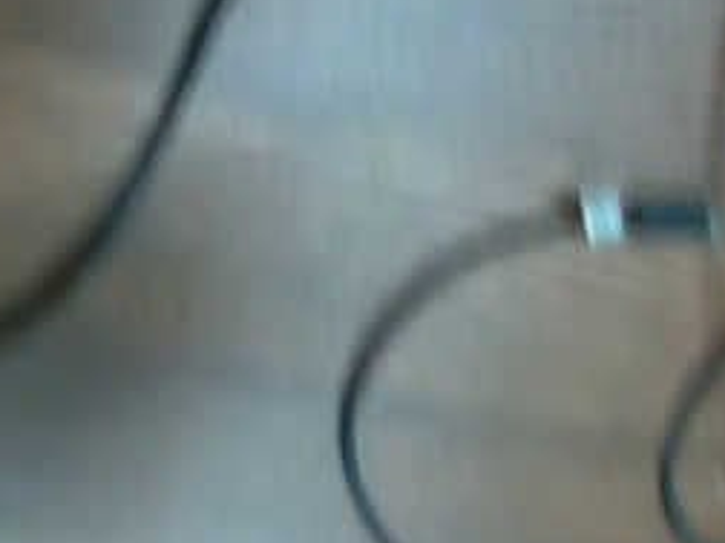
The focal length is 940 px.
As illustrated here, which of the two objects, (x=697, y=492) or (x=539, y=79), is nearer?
(x=539, y=79)

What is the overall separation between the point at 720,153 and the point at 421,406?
0.112 m

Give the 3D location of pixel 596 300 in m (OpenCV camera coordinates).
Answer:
(0.068, 0.009, 0.284)

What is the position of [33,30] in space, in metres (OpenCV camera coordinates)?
(-0.084, -0.062, 0.233)

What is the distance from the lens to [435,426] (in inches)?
11.07

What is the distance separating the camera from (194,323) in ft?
0.848

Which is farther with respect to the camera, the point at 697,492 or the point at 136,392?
the point at 697,492

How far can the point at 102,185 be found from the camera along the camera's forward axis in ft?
0.804

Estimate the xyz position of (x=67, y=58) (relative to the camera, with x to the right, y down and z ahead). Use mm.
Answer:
(-77, -55, 237)

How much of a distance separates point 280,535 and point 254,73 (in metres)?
0.135

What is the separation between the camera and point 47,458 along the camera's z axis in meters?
0.257

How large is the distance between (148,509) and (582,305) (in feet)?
0.462

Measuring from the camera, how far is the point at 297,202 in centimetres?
25.8

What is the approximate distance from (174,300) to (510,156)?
0.102m

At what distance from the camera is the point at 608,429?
0.965ft

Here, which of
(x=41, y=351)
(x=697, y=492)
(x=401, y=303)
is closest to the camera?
(x=41, y=351)

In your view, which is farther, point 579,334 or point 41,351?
point 579,334

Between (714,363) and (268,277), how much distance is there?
140 millimetres

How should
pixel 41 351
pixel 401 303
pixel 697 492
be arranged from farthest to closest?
1. pixel 697 492
2. pixel 401 303
3. pixel 41 351

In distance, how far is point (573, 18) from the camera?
264mm

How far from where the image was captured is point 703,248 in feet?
0.944

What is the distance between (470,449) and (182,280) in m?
0.101

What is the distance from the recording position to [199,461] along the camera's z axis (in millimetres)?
267
